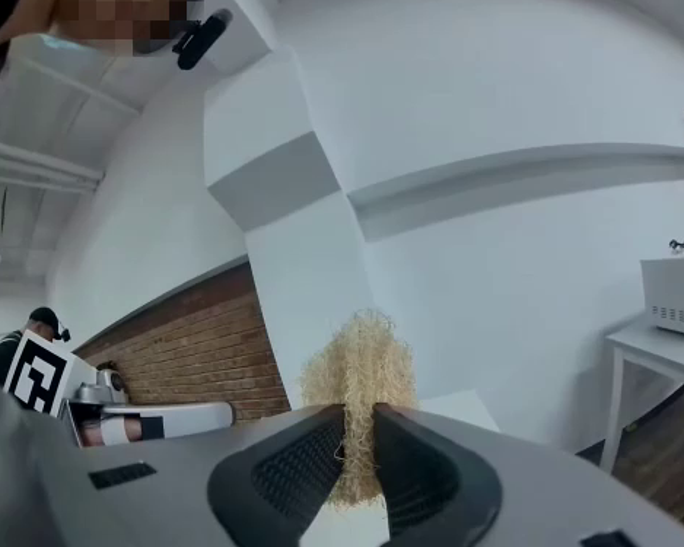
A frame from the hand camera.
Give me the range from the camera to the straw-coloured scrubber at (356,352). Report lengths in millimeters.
110 millimetres

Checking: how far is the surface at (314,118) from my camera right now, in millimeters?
601 millimetres

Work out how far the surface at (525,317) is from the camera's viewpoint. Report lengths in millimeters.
651 millimetres

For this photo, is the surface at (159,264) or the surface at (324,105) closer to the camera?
the surface at (324,105)

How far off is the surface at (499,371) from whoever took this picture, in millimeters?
665 millimetres

